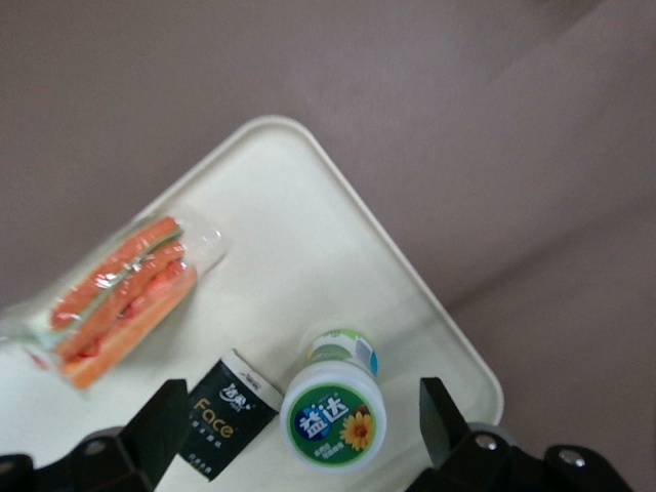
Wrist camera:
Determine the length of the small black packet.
7.4 cm
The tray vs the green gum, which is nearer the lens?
the green gum
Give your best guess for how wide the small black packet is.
5.2 cm
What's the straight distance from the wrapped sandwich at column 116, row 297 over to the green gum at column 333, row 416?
13.5 cm
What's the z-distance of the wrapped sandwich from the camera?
21.8 cm
